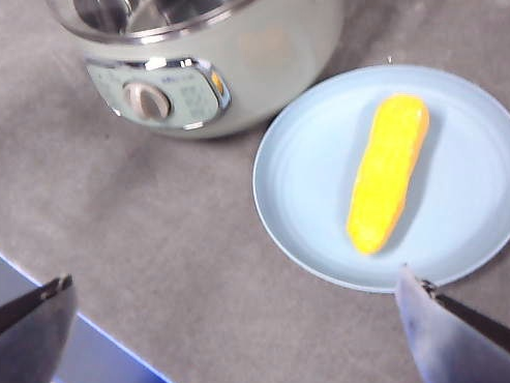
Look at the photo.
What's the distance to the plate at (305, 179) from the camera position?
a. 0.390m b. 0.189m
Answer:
a. 0.390m
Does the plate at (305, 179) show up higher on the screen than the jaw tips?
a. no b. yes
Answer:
b. yes
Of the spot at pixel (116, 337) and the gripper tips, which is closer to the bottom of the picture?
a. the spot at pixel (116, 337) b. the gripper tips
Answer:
a. the spot at pixel (116, 337)
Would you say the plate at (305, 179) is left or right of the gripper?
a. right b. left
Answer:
a. right
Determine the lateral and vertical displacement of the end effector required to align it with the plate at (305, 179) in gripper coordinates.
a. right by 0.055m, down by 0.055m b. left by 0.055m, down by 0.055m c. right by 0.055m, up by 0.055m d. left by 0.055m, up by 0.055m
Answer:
a. right by 0.055m, down by 0.055m
